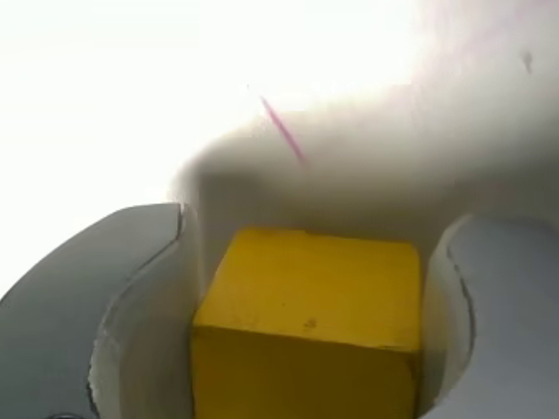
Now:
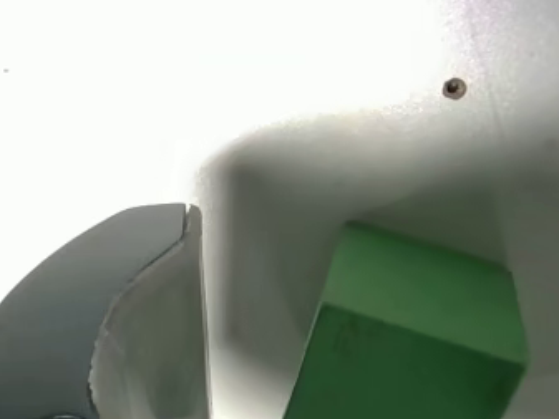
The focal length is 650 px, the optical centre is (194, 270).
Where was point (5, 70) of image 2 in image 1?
out of view
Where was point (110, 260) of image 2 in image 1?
moved
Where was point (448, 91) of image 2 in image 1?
out of view
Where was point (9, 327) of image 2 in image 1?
on the gripper
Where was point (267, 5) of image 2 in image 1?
out of view
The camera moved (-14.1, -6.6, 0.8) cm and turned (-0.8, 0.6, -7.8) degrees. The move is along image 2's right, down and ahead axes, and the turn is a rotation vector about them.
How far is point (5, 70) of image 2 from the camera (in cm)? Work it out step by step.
Match in image 1: out of view, so can't triangulate
Estimated depth ≈ 16.8 cm
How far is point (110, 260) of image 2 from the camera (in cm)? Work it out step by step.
Match in image 1: it moved, so can't triangulate
Estimated depth ≈ 9.9 cm
